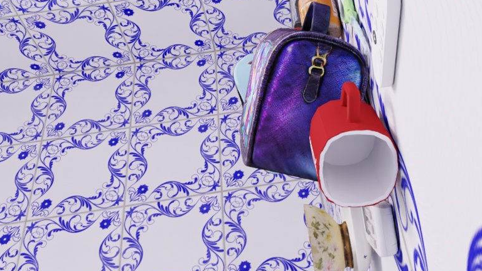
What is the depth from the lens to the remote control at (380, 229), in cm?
69.6
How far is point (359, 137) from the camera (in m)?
0.558
